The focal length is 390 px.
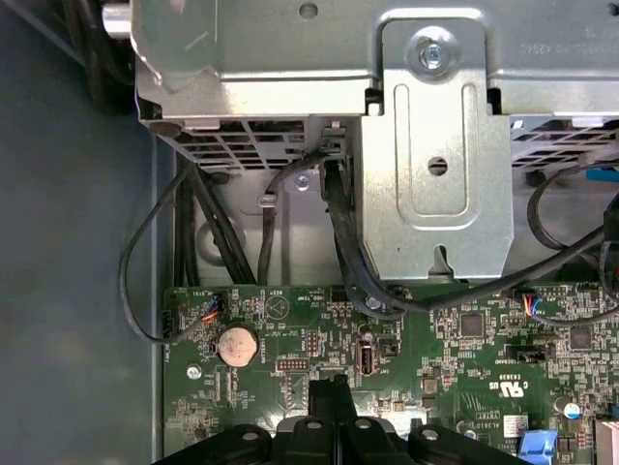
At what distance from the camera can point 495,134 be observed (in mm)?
123

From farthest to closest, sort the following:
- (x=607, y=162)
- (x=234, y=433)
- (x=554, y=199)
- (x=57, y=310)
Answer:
(x=554, y=199)
(x=607, y=162)
(x=57, y=310)
(x=234, y=433)

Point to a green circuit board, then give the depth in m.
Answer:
(320, 325), 0.202 m

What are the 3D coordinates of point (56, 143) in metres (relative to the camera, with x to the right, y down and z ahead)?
(-0.081, -0.030, 0.123)

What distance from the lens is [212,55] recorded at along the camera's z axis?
0.376ft

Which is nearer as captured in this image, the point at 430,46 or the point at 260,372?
the point at 430,46

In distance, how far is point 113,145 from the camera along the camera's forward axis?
0.516ft

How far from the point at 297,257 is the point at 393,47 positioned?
0.123 m

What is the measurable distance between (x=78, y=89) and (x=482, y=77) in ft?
0.453

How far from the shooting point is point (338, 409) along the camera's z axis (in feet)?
0.412

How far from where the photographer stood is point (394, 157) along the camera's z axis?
0.122 meters

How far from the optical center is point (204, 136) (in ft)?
0.485

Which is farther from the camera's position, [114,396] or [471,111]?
[114,396]

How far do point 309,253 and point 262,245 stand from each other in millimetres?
26

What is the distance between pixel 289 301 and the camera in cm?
20.2

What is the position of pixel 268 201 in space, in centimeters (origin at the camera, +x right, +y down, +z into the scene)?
(-2.2, -1.9, 21.4)

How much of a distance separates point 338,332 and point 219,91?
0.433ft

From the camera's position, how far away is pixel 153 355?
7.62 inches
